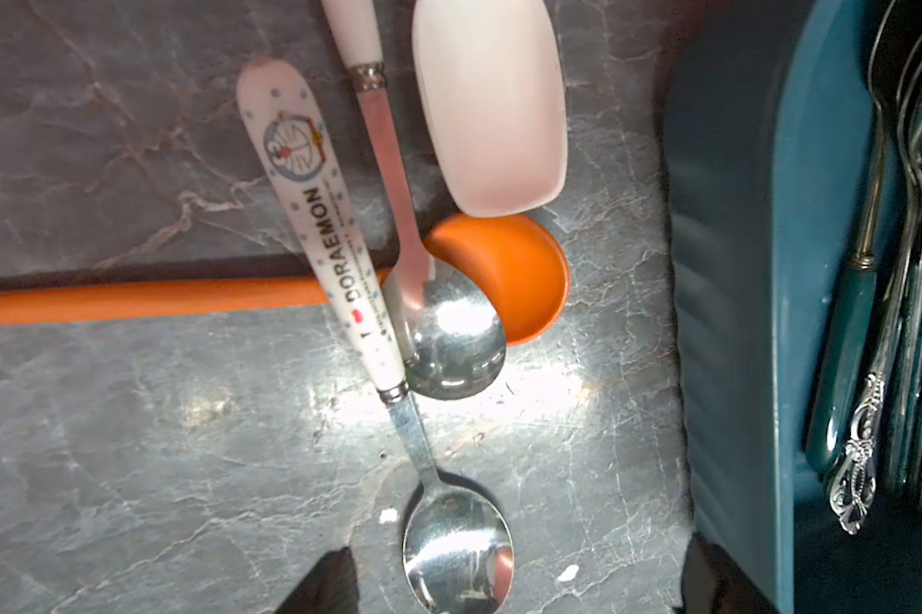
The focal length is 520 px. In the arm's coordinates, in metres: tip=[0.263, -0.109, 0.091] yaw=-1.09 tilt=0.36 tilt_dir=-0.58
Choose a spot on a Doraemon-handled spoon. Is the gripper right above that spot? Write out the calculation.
Doraemon-handled spoon: at (317, 220)
Where the gripper would land: (451, 387)
Gap right in the picture ≈ -0.032 m
Gap up in the picture ≈ 0.054 m
Picture right, in the arm's axes = (cos(yaw), sin(yaw)) = (cos(-1.09), sin(-1.09)) = (0.462, -0.887)
Picture up, in the arm's axes = (-sin(yaw), cos(yaw)) = (0.887, 0.462)
Move = gap right * picture right + gap up * picture up = -0.032 * (0.462, -0.887) + 0.054 * (0.887, 0.462) = (0.033, 0.053) m
New position = tip + move = (0.263, -0.109) + (0.033, 0.053) = (0.296, -0.056) m
Length of the move = sqrt(0.033^2 + 0.053^2) = 0.062 m
Lined up (within 0.02 m)? 0.062 >= 0.02, so no
